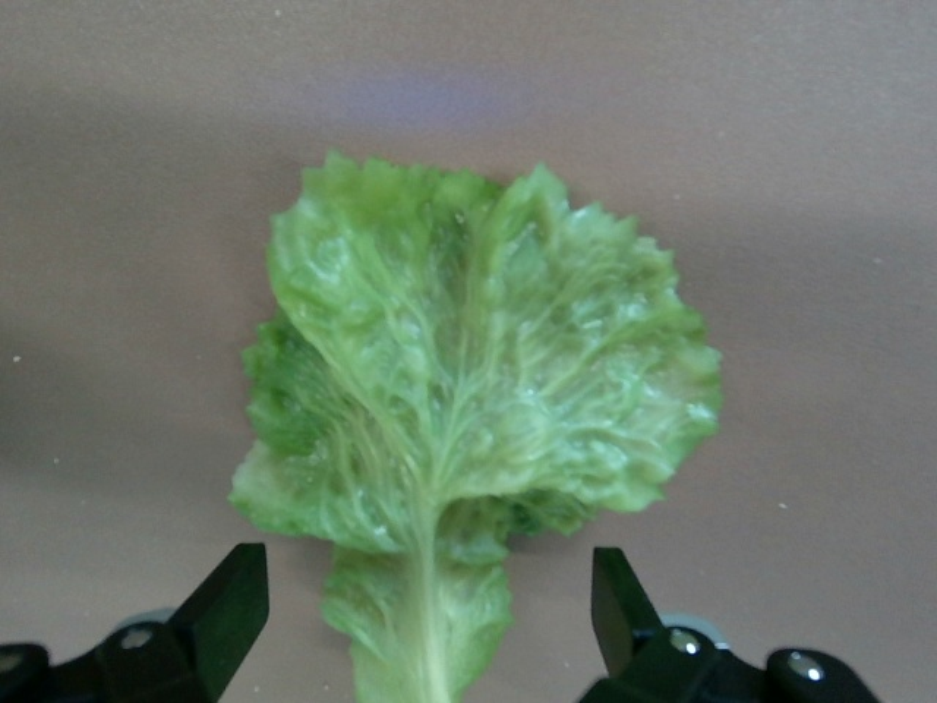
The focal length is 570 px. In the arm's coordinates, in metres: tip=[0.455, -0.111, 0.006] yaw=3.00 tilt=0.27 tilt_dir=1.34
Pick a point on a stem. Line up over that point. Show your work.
Stem: pixel (434, 645)
Spot straight below the gripper: (434, 560)
Offset right in the picture: about 0.002 m
Offset up in the picture: about -0.011 m
Picture right, in the arm's axes = (cos(yaw), sin(yaw)) = (cos(3.00), sin(3.00)) = (-0.990, 0.141)
Picture up, in the arm's axes = (-sin(yaw), cos(yaw)) = (-0.141, -0.990)
Move = offset right * picture right + offset up * picture up = 0.002 * (-0.990, 0.141) + (-0.011) * (-0.141, -0.990) = (0.000, 0.011) m
New position = tip + move = (0.455, -0.111) + (0.000, 0.011) = (0.455, -0.100) m
Length of the move = sqrt(0.000^2 + 0.011^2) = 0.011 m
Lined up already (within 0.02 m)? 0.011 < 0.02, so yes
